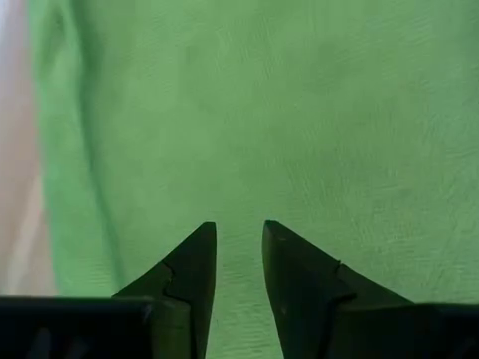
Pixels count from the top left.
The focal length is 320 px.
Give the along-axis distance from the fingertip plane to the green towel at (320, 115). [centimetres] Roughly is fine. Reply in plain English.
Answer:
Close to 3 centimetres.
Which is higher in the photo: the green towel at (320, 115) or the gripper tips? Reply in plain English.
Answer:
The green towel at (320, 115) is higher in the photo.
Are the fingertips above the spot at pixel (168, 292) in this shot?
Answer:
Yes.
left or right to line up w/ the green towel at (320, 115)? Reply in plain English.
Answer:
My answer: right.
